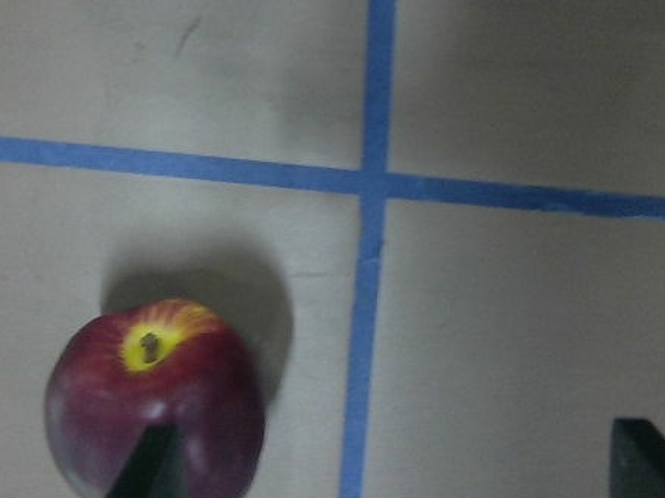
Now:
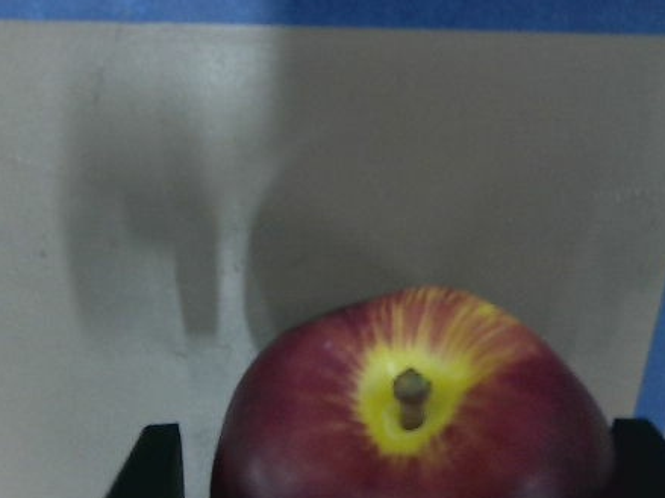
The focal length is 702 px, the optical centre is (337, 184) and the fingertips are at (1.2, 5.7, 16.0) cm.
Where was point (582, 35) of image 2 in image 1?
[283, 188]
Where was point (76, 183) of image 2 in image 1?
[22, 242]
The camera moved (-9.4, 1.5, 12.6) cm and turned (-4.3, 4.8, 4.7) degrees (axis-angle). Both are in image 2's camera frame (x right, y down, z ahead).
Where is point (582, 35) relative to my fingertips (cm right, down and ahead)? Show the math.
Same point in image 1: (283, 188)
Lens distortion: small
With the camera's turn undone = (283, 188) rotated by (4.3, -4.8, -4.7) degrees = (222, 142)
Disparity in x = 222 - 582 = -360 px
Pixels from centre = 222 - 337 = -115 px
Depth = (focal length * move right - pixels from centre * move ahead) / disparity = (702 * (-9.4) - (-115) * 12.6) / (-360) = (-6598.8 - (-1449)) / (-360) = -5149.8 / (-360) = 14.3 cm
Right of the camera = (x - centre x) * depth / focal length = (582 - 337) * 14.3 / 702 = 5.0 cm
Down from the camera = (y - centre y) * depth / focal length = (35 - 184) * 14.3 / 702 = -3.0 cm
From the fingertips = (right, down, depth) - fingertips = (5.0, -3.0, 14.3) - (1.2, 5.7, 16.0) = (3.8, -8.7, -1.7) cm
Would closing now pinch that exact spot? no
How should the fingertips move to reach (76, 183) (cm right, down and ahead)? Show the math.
Same point in image 1: (22, 242)
Lens distortion: small
With the camera's turn undone = (22, 242) rotated by (4.3, -4.8, -4.7) degrees = (-46, 220)
Disparity in x = -46 - 76 = -122 px
Pixels from centre = -46 - 337 = -383 px
Depth = (focal length * move right - pixels from centre * move ahead) / disparity = (702 * (-9.4) - (-383) * 12.6) / (-122) = (-6598.8 - (-4825.8)) / (-122) = -1773 / (-122) = 14.5 cm
Right of the camera = (x - centre x) * depth / focal length = (76 - 337) * 14.5 / 702 = -5.4 cm
Down from the camera = (y - centre y) * depth / focal length = (183 - 184) * 14.5 / 702 = 0.0 cm
From the fingertips = (right, down, depth) - fingertips = (-5.4, 0.0, 14.5) - (1.2, 5.7, 16.0) = (-6.6, -5.7, -1.5) cm
Would closing now pinch that exact spot? no
